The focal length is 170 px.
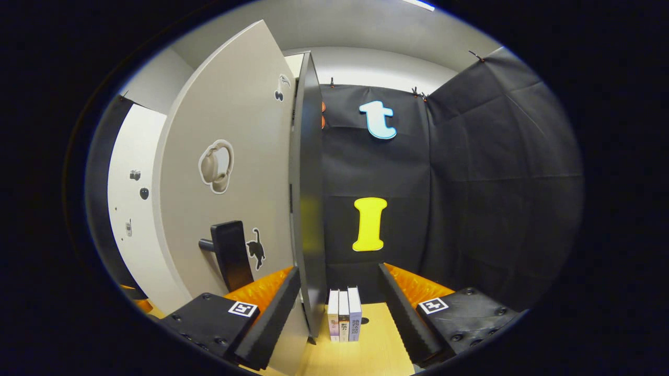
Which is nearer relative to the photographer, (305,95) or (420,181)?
(305,95)

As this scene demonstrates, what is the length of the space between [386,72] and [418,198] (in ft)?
3.406

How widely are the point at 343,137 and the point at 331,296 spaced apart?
0.764 metres

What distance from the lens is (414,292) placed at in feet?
0.261

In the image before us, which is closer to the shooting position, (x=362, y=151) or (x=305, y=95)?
(x=305, y=95)

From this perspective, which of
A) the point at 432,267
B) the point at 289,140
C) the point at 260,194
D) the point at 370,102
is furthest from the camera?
the point at 370,102

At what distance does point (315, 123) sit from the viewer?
1.510ft

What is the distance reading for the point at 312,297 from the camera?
335mm

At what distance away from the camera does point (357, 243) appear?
0.744m

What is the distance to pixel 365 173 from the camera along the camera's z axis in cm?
77.0

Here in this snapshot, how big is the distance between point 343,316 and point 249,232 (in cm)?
40.3

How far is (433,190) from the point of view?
77.8cm

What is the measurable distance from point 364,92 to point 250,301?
1084 mm

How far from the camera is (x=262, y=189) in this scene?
0.216 m

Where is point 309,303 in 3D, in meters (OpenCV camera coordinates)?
(-0.058, 0.294, 0.303)

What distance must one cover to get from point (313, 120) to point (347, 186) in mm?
407

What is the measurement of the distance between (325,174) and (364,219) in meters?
0.296

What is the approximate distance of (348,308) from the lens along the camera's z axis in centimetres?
37.4

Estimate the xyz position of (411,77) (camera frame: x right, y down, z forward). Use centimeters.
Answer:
(58.1, -98.4, 86.7)

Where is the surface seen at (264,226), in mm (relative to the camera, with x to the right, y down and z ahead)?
(-98, 55, 214)

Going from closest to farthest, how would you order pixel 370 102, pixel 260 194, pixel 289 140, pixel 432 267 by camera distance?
pixel 260 194
pixel 289 140
pixel 432 267
pixel 370 102

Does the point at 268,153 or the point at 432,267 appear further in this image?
the point at 432,267

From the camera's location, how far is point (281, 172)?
0.274m
